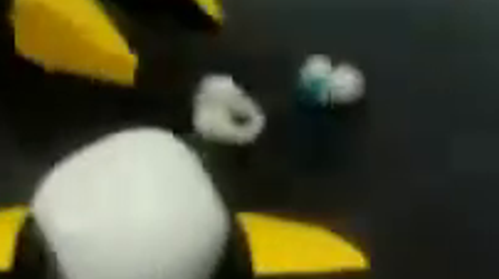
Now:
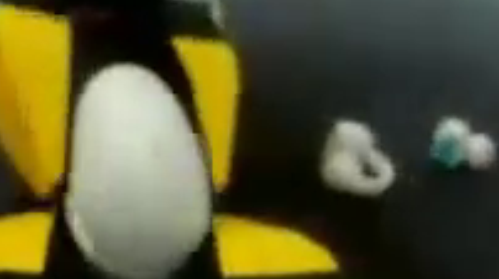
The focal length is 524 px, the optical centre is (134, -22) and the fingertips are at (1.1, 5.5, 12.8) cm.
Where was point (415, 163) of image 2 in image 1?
[283, 105]
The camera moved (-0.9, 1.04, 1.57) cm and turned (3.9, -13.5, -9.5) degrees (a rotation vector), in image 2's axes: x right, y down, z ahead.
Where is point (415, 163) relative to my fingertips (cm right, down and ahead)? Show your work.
Match in image 1: (283, 105)
Lens distortion: too large to triangulate
Depth ≈ 18.0 cm
Right of the camera ≈ 11.4 cm
Down from the camera ≈ 7.5 cm
Offset = (right, down, depth) − fingertips = (11.4, 7.5, 18.0) − (1.1, 5.5, 12.8) = (10.3, 2.0, 5.2) cm
Between the fingers? no
